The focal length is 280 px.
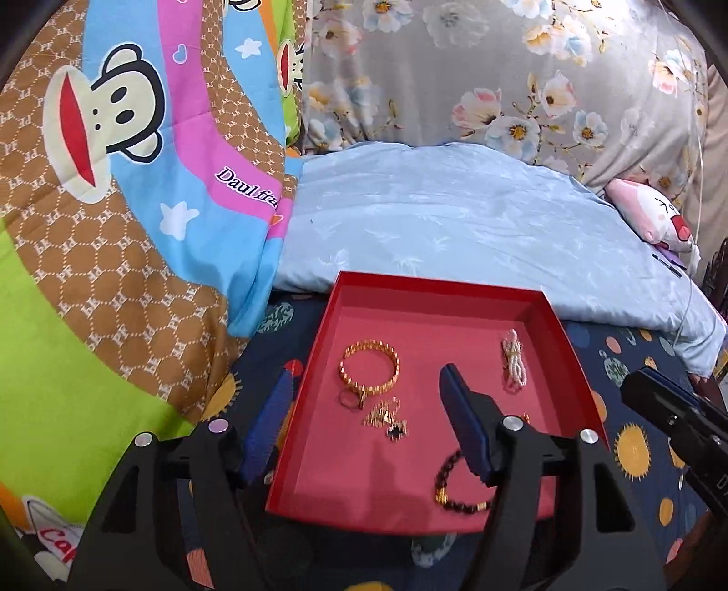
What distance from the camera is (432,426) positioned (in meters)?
0.209

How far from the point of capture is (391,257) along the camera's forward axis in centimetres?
34.6

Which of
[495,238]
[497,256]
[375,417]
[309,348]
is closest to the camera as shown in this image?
[375,417]

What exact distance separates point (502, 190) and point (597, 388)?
58.8 cm

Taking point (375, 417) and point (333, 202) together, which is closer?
point (375, 417)

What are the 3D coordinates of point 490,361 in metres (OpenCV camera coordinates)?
(0.130, 0.068, 0.262)

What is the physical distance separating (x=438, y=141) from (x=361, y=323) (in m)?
0.894

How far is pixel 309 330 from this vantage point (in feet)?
0.966

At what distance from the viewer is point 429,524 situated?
143 mm

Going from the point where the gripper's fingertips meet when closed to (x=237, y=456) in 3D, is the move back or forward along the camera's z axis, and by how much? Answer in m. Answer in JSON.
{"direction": "back", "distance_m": 0.067}

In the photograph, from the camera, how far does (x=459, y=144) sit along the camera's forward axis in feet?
2.877

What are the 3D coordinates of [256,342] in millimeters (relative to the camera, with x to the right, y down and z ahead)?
(-115, 50, 280)

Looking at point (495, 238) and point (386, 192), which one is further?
point (386, 192)

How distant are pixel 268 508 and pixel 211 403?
0.450 feet

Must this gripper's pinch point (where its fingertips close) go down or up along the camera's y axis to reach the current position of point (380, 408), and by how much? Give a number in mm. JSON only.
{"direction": "down", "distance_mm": 60}

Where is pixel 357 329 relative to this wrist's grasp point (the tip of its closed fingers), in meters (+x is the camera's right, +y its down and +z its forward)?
(-0.007, 0.001, 0.164)

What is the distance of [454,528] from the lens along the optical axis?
5.44 inches

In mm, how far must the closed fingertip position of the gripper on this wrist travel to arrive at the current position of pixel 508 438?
78

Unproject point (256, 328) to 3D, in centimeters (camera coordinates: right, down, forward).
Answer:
(-12.2, 3.8, 29.9)

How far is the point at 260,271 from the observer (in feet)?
1.018

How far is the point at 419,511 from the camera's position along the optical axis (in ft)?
0.499

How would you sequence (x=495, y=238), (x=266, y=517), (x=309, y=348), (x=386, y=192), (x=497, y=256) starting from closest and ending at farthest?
1. (x=266, y=517)
2. (x=309, y=348)
3. (x=497, y=256)
4. (x=495, y=238)
5. (x=386, y=192)

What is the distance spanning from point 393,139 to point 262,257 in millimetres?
835

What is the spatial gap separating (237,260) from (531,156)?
1.082 metres

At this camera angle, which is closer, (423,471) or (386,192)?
(423,471)

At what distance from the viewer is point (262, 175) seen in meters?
0.418

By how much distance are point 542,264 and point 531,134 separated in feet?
2.538
